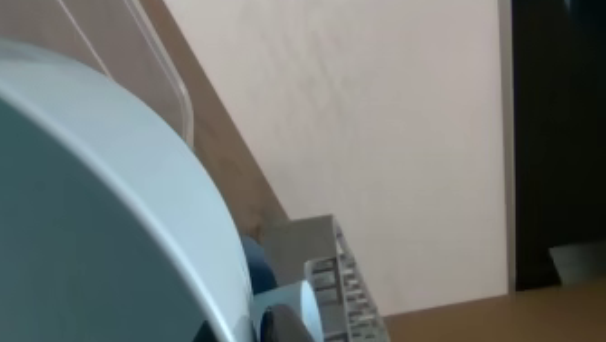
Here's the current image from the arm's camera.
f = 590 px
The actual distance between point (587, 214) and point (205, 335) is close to 113 centimeters.
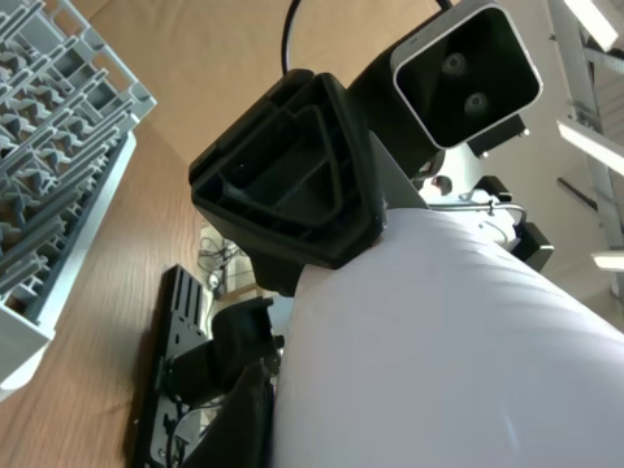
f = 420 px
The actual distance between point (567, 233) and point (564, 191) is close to 48 centimeters.
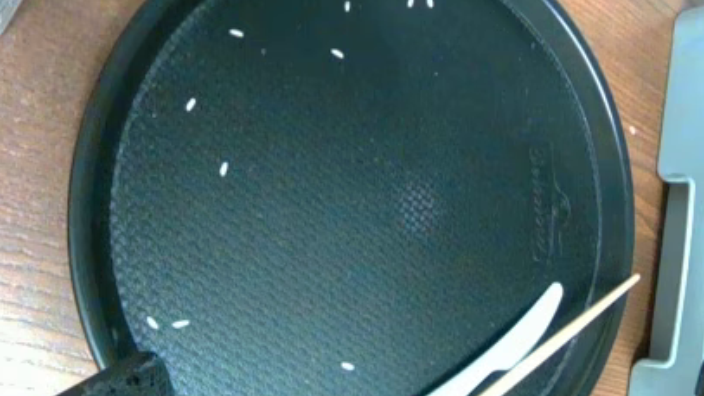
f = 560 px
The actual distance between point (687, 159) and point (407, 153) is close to 26 centimeters.
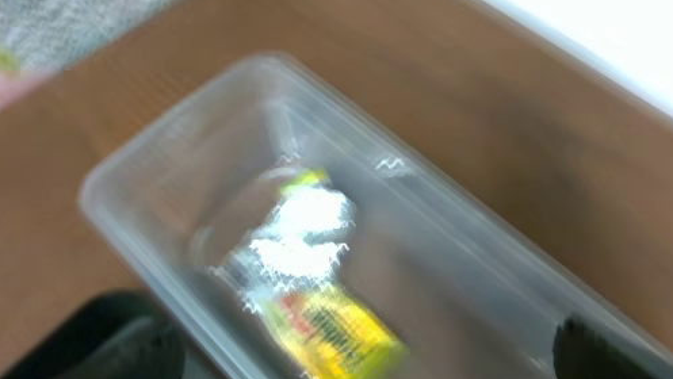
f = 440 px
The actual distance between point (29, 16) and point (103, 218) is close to 24 centimeters.
